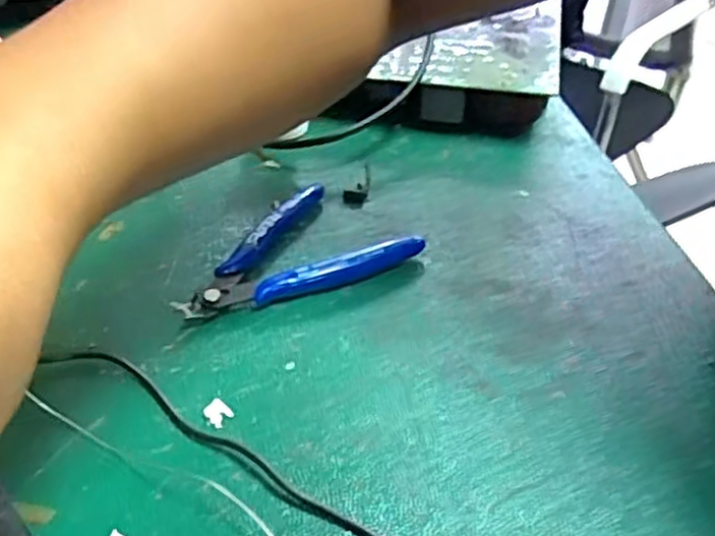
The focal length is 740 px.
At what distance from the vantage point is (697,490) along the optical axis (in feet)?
0.912

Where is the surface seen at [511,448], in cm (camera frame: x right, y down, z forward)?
(5.7, 6.8, 28.9)

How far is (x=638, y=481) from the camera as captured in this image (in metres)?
0.281

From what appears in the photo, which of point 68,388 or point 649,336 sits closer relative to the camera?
point 68,388

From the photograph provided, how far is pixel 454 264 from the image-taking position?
1.247 ft

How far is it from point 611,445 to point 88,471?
0.197m

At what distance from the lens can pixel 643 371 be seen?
1.070 feet

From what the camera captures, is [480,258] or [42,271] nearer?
[42,271]

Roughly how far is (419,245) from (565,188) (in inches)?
4.62

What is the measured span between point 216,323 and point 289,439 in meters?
0.074

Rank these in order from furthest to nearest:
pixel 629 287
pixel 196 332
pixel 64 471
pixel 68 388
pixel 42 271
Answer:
pixel 629 287, pixel 196 332, pixel 68 388, pixel 64 471, pixel 42 271

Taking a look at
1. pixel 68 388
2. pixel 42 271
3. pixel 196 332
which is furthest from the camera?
pixel 196 332

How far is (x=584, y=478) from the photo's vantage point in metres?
0.281

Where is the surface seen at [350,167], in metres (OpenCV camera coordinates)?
(-0.005, -0.061, 0.453)

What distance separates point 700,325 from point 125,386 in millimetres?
253

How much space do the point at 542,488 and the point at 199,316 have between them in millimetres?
160

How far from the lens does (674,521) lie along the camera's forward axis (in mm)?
268

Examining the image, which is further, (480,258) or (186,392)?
(480,258)

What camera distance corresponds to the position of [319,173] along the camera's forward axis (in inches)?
17.67

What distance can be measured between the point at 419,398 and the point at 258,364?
0.069 meters

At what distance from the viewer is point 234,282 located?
1.153 ft

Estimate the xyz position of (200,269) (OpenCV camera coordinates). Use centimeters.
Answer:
(-8.0, 0.1, 37.1)

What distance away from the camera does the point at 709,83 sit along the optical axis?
4.762 feet
